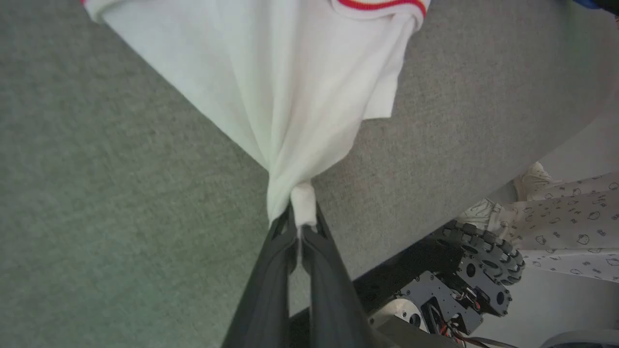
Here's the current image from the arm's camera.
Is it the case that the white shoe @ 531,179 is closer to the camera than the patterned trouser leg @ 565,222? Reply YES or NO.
NO
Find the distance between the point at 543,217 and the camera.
17.9 inches
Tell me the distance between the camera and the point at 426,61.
5.8 inches
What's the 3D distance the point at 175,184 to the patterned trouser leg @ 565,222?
24.5 inches
